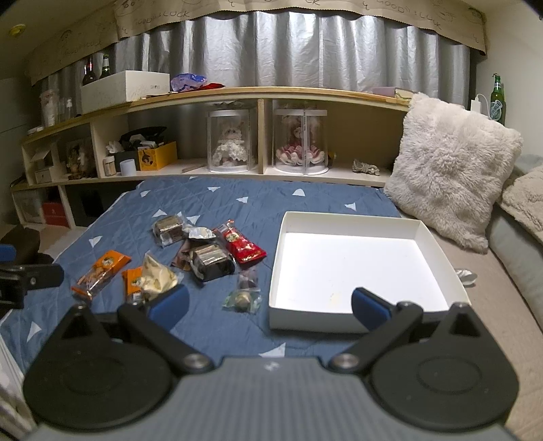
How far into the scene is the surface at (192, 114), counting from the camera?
1.004 meters
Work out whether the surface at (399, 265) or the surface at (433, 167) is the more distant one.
The surface at (433, 167)
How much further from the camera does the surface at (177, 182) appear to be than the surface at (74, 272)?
0.380 meters
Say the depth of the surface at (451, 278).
0.358 meters
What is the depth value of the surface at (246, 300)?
0.375 meters
